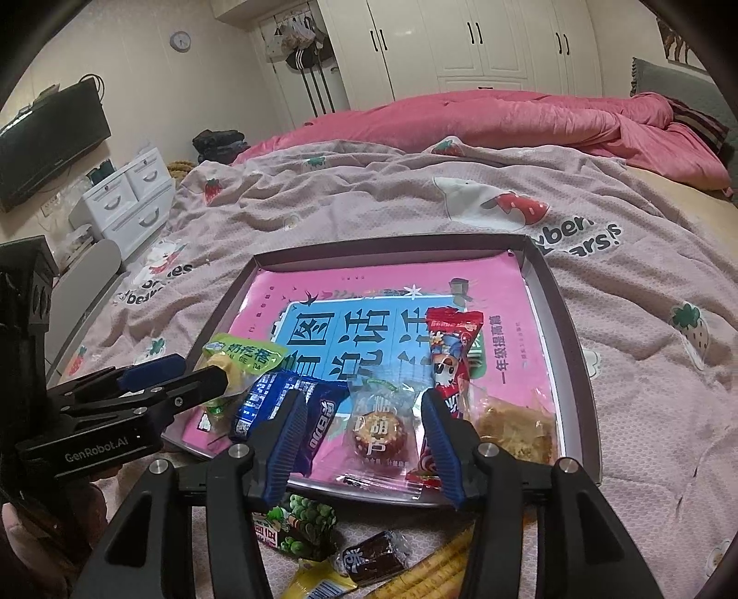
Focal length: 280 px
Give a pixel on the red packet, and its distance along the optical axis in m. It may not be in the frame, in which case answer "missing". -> column 449, row 349, 0.161 m
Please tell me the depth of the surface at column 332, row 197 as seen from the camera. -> ~0.392 m
